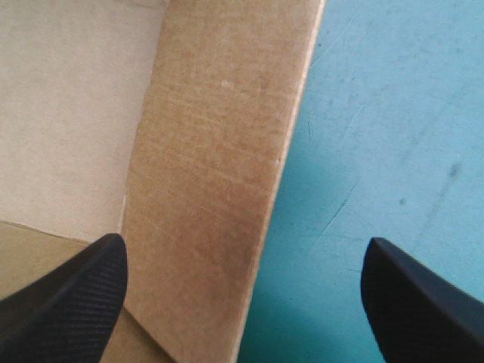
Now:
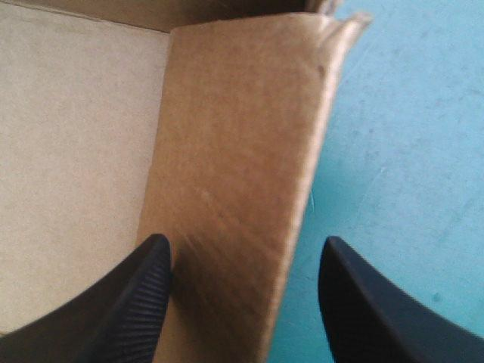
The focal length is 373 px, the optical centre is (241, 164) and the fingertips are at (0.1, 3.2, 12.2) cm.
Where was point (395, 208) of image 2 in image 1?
[371, 135]
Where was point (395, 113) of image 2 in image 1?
[370, 65]
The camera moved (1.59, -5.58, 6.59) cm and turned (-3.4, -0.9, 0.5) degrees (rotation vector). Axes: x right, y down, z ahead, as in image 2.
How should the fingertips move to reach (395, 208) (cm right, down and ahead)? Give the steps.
In image 1: (371, 135)
Lens distortion: small
Corrected for the turn = (371, 135) rotated by (3.4, 0.9, -0.5) degrees = (378, 111)
Disparity in y = 111 - 208 = -97 px
Pixels from centre = 111 - 164 = -53 px
Depth = (focal length × move down - pixels from centre × move ahead) / disparity = (373 × (-5.58) - (-53) × 6.59) / (-97) = (-2081.34 - (-349.27)) / (-97) = -1732.07 / (-97) = 17.9 cm
Right of the camera = (x - centre x) × depth / focal length = (395 - 241) × 17.9 / 373 = 7.4 cm
Down from the camera = (y - centre y) × depth / focal length = (208 - 164) × 17.9 / 373 = 2.1 cm
Offset = (right, down, depth) - fingertips = (7.4, 2.1, 17.9) - (0.1, 3.2, 12.2) = (7.3, -1.1, 5.7) cm
Between the fingers? no
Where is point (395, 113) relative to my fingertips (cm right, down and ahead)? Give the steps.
In image 1: (370, 65)
Lens distortion: small
Corrected for the turn = (370, 65) rotated by (3.4, 0.9, -0.5) degrees = (378, 39)
Disparity in y = 39 - 113 = -74 px
Pixels from centre = 39 - 164 = -125 px
Depth = (focal length × move down - pixels from centre × move ahead) / disparity = (373 × (-5.58) - (-125) × 6.59) / (-74) = (-2081.34 - (-823.75)) / (-74) = -1257.59 / (-74) = 17.0 cm
Right of the camera = (x - centre x) × depth / focal length = (395 - 241) × 17.0 / 373 = 7.0 cm
Down from the camera = (y - centre y) × depth / focal length = (113 - 164) × 17.0 / 373 = -2.3 cm
Offset = (right, down, depth) - fingertips = (7.0, -2.3, 17.0) - (0.1, 3.2, 12.2) = (6.9, -5.5, 4.8) cm
Between the fingers? no
